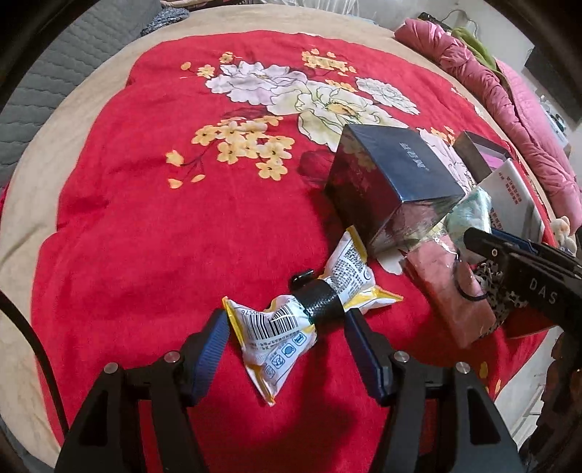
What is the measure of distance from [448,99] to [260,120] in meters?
0.47

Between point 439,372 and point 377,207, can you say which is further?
point 377,207

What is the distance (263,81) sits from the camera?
241 millimetres

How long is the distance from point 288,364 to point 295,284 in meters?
0.05

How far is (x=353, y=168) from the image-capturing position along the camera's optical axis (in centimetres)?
14.1

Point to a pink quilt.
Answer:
(494, 91)

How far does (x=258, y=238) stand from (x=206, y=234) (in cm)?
3.6

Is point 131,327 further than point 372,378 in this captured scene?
Yes

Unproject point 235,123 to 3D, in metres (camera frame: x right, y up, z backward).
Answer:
(-0.051, 0.126, -0.186)

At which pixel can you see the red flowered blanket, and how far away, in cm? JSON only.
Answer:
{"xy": [164, 226], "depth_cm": 14.0}

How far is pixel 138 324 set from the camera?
0.11 m

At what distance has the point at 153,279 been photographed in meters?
0.12

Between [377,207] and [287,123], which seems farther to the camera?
[287,123]

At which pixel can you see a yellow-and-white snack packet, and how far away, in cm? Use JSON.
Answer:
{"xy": [287, 324], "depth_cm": 10.1}

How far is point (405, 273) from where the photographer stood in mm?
164

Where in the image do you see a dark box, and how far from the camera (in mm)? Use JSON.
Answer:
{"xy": [393, 182], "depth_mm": 111}

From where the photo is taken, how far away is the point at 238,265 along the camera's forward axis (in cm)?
13.8

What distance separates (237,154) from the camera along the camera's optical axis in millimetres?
174

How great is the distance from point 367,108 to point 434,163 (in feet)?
0.54

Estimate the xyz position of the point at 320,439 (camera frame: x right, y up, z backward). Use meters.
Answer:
(0.019, -0.114, -0.101)

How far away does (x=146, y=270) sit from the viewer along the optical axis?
0.407ft
